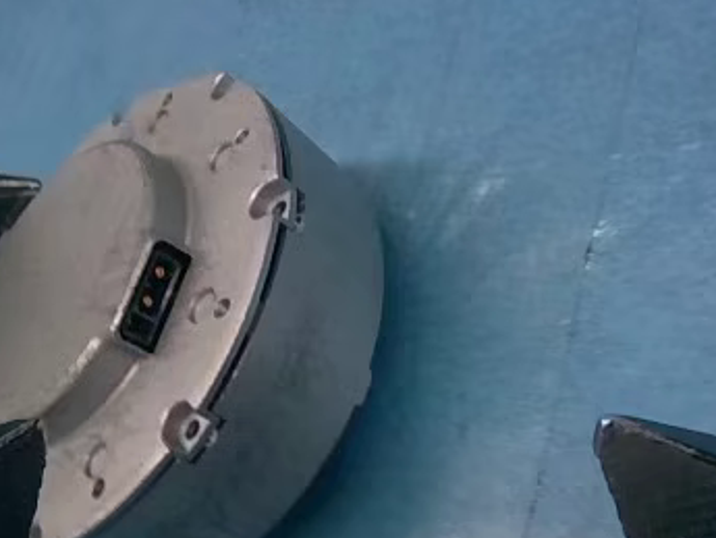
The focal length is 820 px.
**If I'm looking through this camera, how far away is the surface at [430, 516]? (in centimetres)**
14.1 cm.

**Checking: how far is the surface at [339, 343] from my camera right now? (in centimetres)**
14.1 cm.

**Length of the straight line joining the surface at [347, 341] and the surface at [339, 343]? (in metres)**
0.002 m.

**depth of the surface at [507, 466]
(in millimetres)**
137 mm.

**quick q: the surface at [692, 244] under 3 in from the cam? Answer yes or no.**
No.

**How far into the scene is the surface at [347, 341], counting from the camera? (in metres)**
0.142 m.

